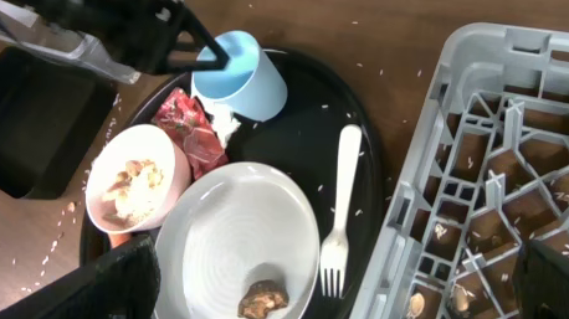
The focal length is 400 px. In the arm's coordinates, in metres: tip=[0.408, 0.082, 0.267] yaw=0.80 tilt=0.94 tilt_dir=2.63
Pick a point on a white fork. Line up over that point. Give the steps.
White fork: at (336, 242)
Where the gripper would land: (441, 295)
Gap right in the image ≈ -0.087 m
Gap up in the image ≈ 0.044 m
Image right, in the arm's axes = (cos(yaw), sin(yaw)) = (cos(0.80), sin(0.80)) = (0.697, 0.717)
Image up, in the arm's axes = (-sin(yaw), cos(yaw)) = (-0.717, 0.697)
Move = gap right × image right + gap up × image up = -0.087 × (0.697, 0.717) + 0.044 × (-0.717, 0.697) = (-0.092, -0.032) m
Target = tip + move = (0.408, 0.082) + (-0.092, -0.032) = (0.316, 0.050) m
Length of the move = √((-0.092)² + (-0.032)²) = 0.097 m
Lined up already (within 0.02 m)? 0.097 ≥ 0.02, so no
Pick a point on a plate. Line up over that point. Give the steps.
Plate: at (239, 240)
Where the gripper would land: (441, 295)
Gap right in the image ≈ -0.195 m
Gap up in the image ≈ 0.052 m
Image right, in the arm's axes = (cos(yaw), sin(yaw)) = (cos(0.80), sin(0.80)) = (0.697, 0.717)
Image up, in the arm's axes = (-sin(yaw), cos(yaw)) = (-0.717, 0.697)
Move = gap right × image right + gap up × image up = -0.195 × (0.697, 0.717) + 0.052 × (-0.717, 0.697) = (-0.173, -0.104) m
Target = tip + move = (0.408, 0.082) + (-0.173, -0.104) = (0.235, -0.022) m
Length of the move = √((-0.173)² + (-0.104)²) = 0.202 m
Lined up already (within 0.02 m)? 0.202 ≥ 0.02, so no
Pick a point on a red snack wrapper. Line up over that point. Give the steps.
Red snack wrapper: at (180, 118)
Where the gripper would land: (441, 295)
Gap right in the image ≈ -0.290 m
Gap up in the image ≈ 0.198 m
Image right, in the arm's axes = (cos(yaw), sin(yaw)) = (cos(0.80), sin(0.80)) = (0.697, 0.717)
Image up, in the arm's axes = (-sin(yaw), cos(yaw)) = (-0.717, 0.697)
Move = gap right × image right + gap up × image up = -0.290 × (0.697, 0.717) + 0.198 × (-0.717, 0.697) = (-0.344, -0.070) m
Target = tip + move = (0.408, 0.082) + (-0.344, -0.070) = (0.064, 0.012) m
Length of the move = √((-0.344)² + (-0.070)²) = 0.351 m
Lined up already (within 0.02 m)? 0.351 ≥ 0.02, so no
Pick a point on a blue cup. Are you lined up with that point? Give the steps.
Blue cup: at (247, 86)
Where the gripper would land: (441, 295)
Gap right in the image ≈ -0.152 m
Gap up in the image ≈ 0.180 m
Image right, in the arm's axes = (cos(yaw), sin(yaw)) = (cos(0.80), sin(0.80)) = (0.697, 0.717)
Image up, in the arm's axes = (-sin(yaw), cos(yaw)) = (-0.717, 0.697)
Move = gap right × image right + gap up × image up = -0.152 × (0.697, 0.717) + 0.180 × (-0.717, 0.697) = (-0.235, 0.016) m
Target = tip + move = (0.408, 0.082) + (-0.235, 0.016) = (0.173, 0.098) m
Length of the move = √((-0.235)² + 0.016²) = 0.236 m
Lined up (within 0.02 m)? 0.236 ≥ 0.02, so no
